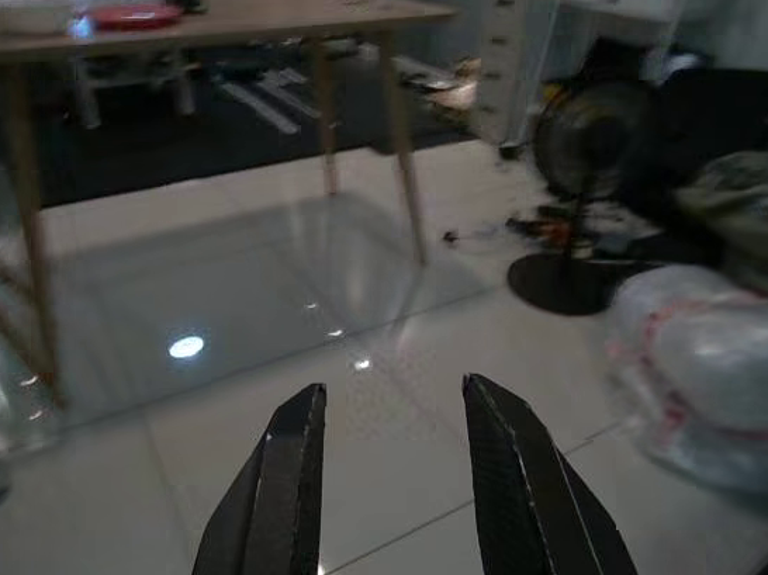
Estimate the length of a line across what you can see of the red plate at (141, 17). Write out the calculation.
Real size ≈ 18.2 cm
Edges: (90, 17), (179, 17)
Size in pixels = 179 - 90 = 89 px
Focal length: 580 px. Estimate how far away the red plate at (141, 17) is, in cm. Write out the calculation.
Depth = focal length * real size / size in pixels = 580 * 18.2 / 89 = 118.6 cm
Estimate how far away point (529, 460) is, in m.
0.082
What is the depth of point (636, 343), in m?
1.311
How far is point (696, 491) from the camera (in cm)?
115.9
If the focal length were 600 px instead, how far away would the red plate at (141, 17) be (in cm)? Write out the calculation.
Depth = focal length * real size / size in pixels = 600 * 18.2 / 89 = 122.7 cm
